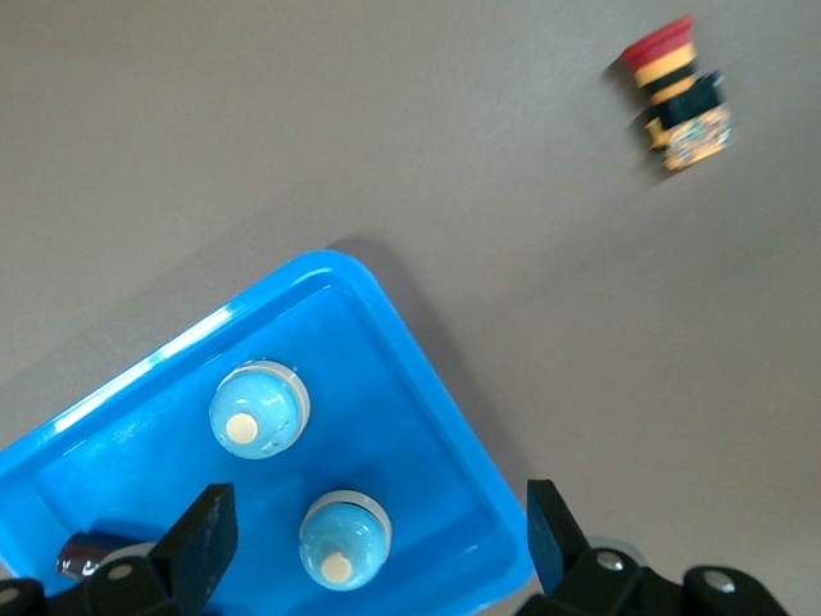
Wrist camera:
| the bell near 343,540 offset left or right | left: 1.3 inches |
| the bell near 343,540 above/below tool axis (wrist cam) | down: 4.2 inches |
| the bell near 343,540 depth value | 12.6 inches |
